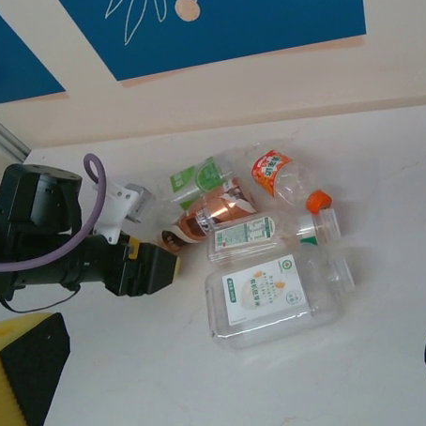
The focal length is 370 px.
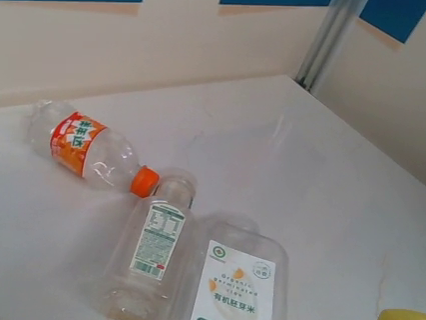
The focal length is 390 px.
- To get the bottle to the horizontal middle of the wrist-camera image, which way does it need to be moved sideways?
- Right
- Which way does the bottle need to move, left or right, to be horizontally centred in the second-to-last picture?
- Left
